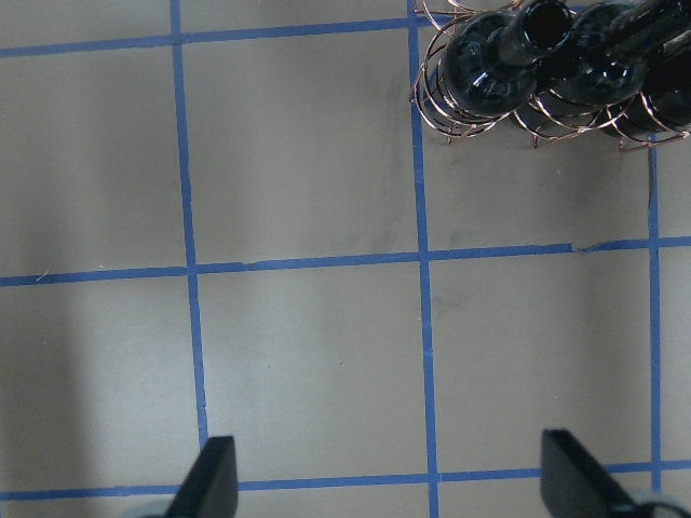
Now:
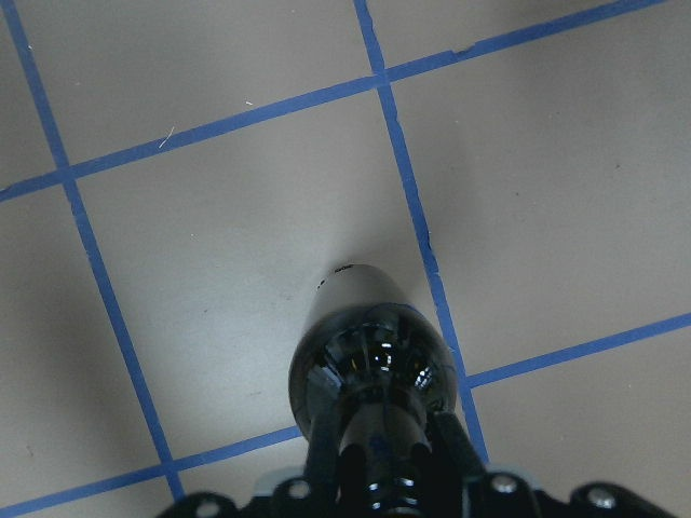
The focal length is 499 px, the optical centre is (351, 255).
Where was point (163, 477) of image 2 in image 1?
out of view
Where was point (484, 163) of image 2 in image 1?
[250, 341]
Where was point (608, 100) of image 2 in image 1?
[341, 319]
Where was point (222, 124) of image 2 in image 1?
[80, 275]
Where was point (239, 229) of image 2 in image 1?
[76, 346]
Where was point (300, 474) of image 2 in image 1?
on the gripper
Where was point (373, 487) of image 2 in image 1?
out of view
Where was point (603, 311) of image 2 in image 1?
[314, 460]
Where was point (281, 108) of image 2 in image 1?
[121, 274]
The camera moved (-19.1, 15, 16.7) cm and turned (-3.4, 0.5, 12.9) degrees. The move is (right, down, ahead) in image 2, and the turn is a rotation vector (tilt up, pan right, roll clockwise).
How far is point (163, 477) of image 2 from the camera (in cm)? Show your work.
In image 1: out of view, so can't triangulate
Estimated depth ~ 39.6 cm
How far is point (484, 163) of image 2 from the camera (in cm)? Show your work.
In image 1: (250, 341)
Lens distortion: small
With the camera's turn undone = (250, 341) rotated by (3.4, -0.5, -12.9) degrees = (265, 332)
Parallax in x = 265 - 484 = -219 px
Pixels from centre = 265 - 351 = -86 px
Depth = (focal length * move right - pixels from centre * move ahead) / parallax = (499 * (-19.1) - (-86) * 16.7) / (-219) = (-9530.9 - (-1436.2)) / (-219) = -8094.7 / (-219) = 37.0 cm
